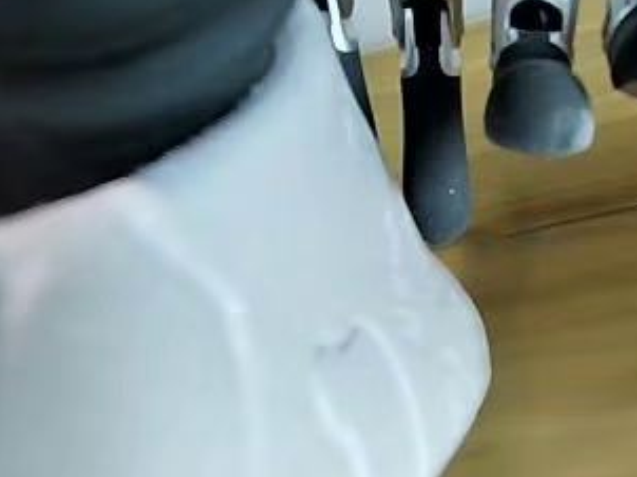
### Depth estimate for the point at x=583, y=106, please. Give it in cm.
About 9.4 cm

### What depth does the camera see the point at x=384, y=366 at, in cm?
About 7.8 cm

### Report the depth value at the point at x=553, y=127. Give it in cm.
About 9.0 cm

### How far away does the point at x=294, y=391 sit from the point where this was shot, in cm?
About 6.4 cm

